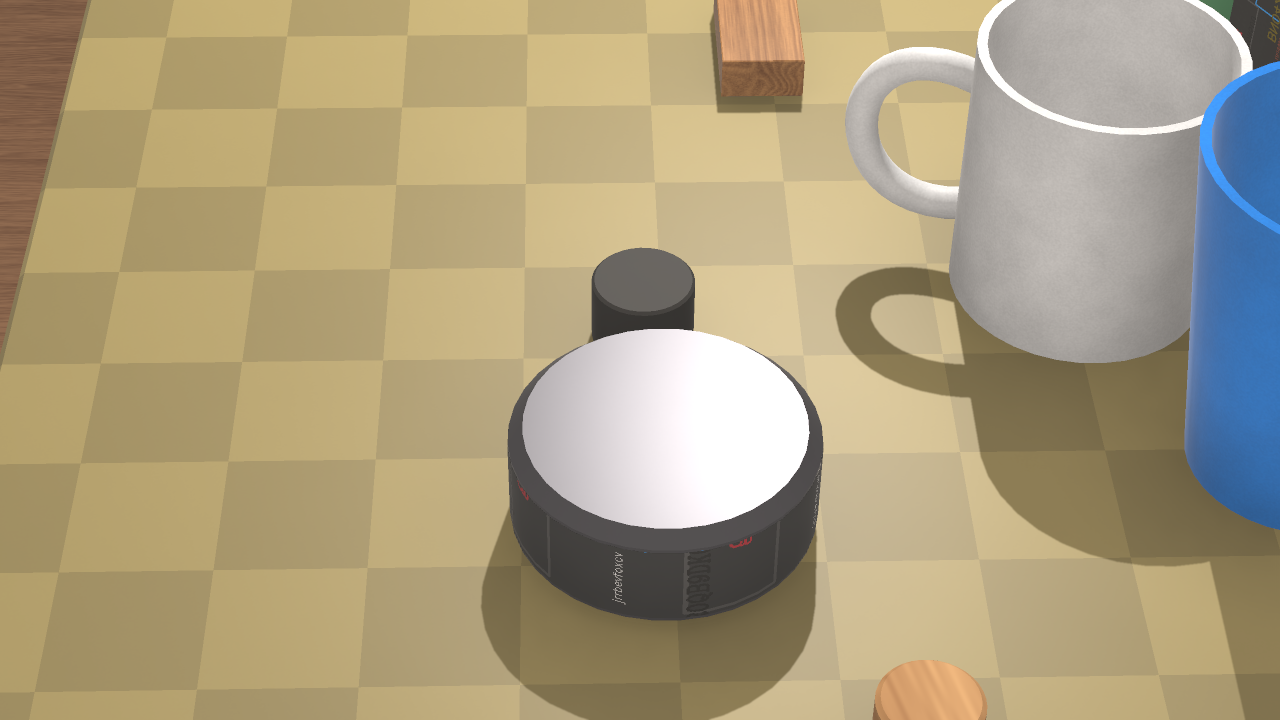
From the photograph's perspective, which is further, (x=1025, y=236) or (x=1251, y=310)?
(x=1025, y=236)

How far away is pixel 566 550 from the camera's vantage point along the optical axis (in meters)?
0.634

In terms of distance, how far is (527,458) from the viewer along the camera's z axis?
0.640 m

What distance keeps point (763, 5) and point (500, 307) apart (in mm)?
165

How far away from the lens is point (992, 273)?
716mm

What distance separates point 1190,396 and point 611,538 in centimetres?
17.2

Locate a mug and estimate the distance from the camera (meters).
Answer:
(1061, 189), 0.680 meters

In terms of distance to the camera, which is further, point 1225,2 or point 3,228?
point 3,228

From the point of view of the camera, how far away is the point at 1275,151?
26.09 inches

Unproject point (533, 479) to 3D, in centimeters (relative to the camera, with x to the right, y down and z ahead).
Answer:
(-2.8, 3.1, 63.6)

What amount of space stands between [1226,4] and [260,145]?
32.0 centimetres

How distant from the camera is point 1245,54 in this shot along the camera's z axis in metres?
0.691

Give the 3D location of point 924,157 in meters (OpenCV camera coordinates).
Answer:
(0.093, -0.066, 0.793)

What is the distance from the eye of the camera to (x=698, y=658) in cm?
63.5

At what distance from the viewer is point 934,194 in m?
0.740

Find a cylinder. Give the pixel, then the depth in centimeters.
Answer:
[642, 293], 70.9 centimeters

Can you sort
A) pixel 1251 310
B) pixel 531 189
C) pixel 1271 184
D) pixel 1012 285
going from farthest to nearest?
pixel 531 189 > pixel 1012 285 > pixel 1271 184 > pixel 1251 310

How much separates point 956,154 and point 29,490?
0.316 metres

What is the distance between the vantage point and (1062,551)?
664 mm
